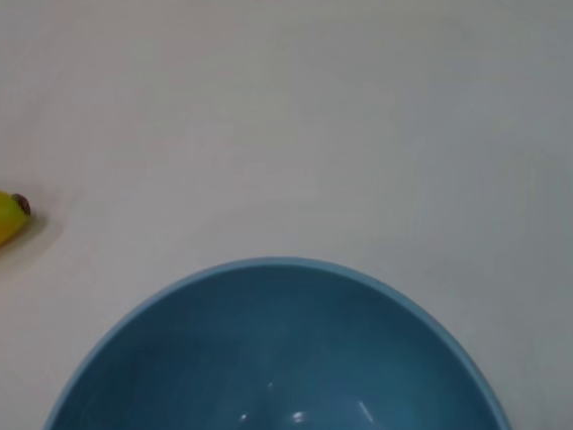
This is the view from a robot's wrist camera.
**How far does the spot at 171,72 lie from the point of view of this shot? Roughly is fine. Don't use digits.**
Thirty-three centimetres

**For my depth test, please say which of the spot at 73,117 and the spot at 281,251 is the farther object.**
The spot at 73,117

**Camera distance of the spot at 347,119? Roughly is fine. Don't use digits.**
Twenty-nine centimetres

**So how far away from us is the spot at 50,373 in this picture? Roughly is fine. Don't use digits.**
Twenty-seven centimetres

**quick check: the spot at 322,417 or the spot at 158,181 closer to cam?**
The spot at 322,417

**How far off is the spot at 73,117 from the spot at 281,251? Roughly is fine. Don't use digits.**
Fifteen centimetres

